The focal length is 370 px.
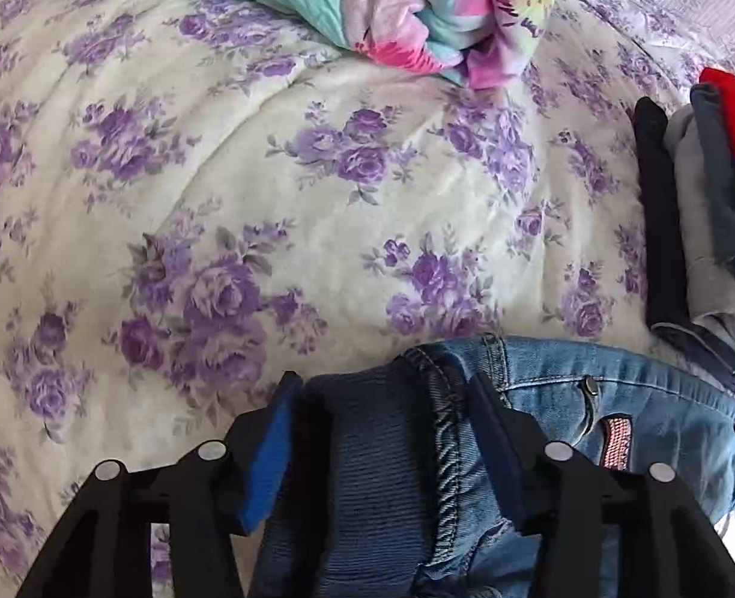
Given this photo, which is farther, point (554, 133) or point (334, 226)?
point (554, 133)

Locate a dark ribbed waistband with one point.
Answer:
[370, 472]

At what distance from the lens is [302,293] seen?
131 millimetres

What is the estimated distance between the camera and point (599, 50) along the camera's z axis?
26.4 centimetres

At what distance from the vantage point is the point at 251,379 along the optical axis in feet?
0.401

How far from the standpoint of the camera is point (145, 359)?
0.378 ft

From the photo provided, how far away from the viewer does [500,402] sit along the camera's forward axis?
0.319ft

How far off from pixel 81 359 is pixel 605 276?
0.274 meters

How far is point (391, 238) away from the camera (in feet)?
0.469

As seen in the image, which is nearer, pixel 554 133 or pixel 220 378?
pixel 220 378

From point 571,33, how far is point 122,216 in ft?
1.299

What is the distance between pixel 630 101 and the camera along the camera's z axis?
0.265 meters

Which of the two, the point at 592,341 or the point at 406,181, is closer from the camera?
the point at 406,181

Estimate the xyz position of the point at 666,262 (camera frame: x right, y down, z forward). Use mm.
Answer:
(212, -24, 198)

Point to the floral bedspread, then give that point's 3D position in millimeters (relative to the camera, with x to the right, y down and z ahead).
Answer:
(268, 183), at (-39, -45, 137)

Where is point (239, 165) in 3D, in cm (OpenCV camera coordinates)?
(-5.2, -5.3, 13.5)

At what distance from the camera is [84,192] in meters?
0.115

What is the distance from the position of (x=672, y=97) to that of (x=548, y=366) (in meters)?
0.414

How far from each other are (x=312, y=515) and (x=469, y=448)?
0.181 feet
